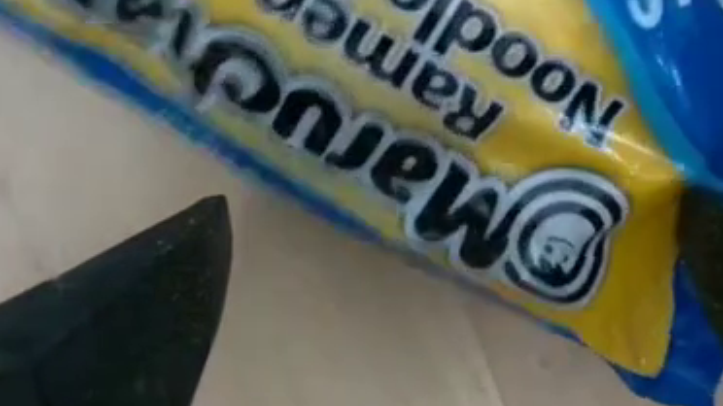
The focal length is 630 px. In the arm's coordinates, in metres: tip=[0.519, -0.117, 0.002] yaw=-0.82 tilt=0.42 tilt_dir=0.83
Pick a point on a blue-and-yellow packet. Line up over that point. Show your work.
Blue-and-yellow packet: pixel (358, 105)
Going straight down, the gripper lands at: (458, 233)
Error right in the picture ≈ -0.015 m
Error up in the picture ≈ 0.019 m
Picture right, in the arm's axes = (cos(yaw), sin(yaw)) = (cos(-0.82), sin(-0.82)) = (0.682, -0.731)
Picture up, in the arm's axes = (-sin(yaw), cos(yaw)) = (0.731, 0.682)
Move = error right × picture right + error up × picture up = -0.015 × (0.682, -0.731) + 0.019 × (0.731, 0.682) = (0.004, 0.024) m
Target = tip + move = (0.519, -0.117) + (0.004, 0.024) = (0.523, -0.093) m
Distance to move = √(0.004² + 0.024²) = 0.024 m
Lined up already (within 0.02 m)? 0.024 ≥ 0.02, so no
